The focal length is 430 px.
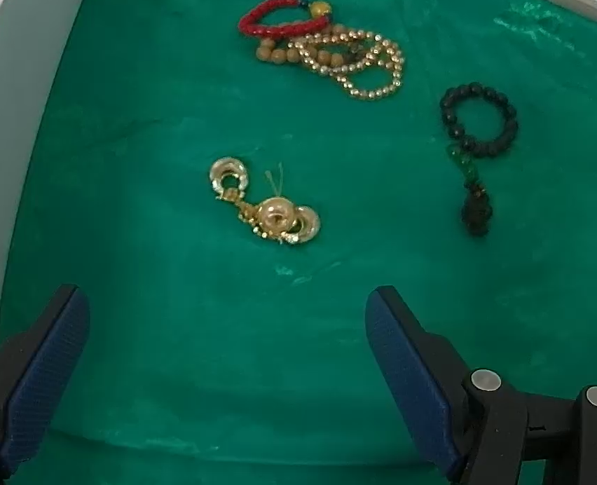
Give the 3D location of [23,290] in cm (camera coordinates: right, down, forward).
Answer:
(-16.2, 3.4, 22.2)

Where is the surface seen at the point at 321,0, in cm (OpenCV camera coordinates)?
(2.7, -20.6, 33.3)

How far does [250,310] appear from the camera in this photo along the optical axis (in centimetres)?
24.7

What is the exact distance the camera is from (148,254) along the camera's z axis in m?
0.245

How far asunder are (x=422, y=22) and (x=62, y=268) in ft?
1.161

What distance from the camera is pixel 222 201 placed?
26.3 centimetres

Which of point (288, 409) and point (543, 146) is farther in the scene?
point (543, 146)

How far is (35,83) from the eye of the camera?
0.775 feet

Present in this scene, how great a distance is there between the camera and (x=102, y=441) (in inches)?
8.14

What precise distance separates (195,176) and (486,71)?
0.907ft

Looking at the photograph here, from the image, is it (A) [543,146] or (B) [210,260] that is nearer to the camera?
(B) [210,260]

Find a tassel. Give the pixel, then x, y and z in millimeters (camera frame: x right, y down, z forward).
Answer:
[476, 211], at (128, -18, 292)

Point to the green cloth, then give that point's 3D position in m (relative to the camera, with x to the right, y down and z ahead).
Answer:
(158, 344), at (-0.077, 0.059, 0.230)

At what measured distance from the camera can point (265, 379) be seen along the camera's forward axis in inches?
9.30

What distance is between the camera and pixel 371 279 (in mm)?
267

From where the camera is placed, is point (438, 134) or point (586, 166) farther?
point (586, 166)

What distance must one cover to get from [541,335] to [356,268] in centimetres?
15.5

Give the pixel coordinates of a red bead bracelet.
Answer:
(281, 15)

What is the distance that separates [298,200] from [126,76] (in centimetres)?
15.4

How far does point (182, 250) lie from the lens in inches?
9.81
